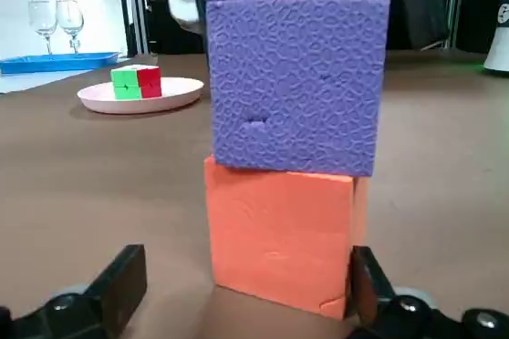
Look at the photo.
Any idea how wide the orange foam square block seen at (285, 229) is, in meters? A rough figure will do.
0.06 m

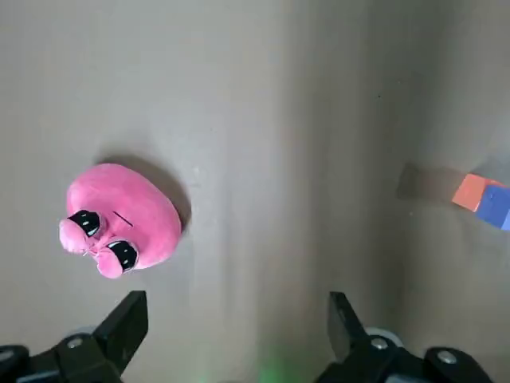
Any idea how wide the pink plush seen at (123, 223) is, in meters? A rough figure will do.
0.19 m

